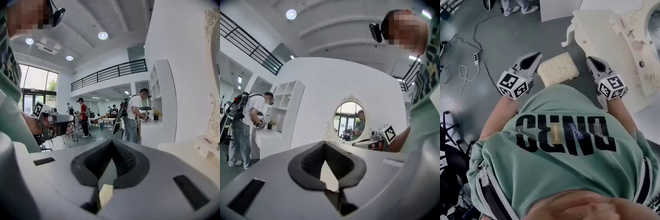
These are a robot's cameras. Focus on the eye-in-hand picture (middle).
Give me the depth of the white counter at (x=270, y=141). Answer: 686 mm
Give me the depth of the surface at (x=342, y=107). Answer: 1002 mm
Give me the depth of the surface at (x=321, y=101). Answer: 1122 mm
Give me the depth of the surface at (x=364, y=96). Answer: 941 mm
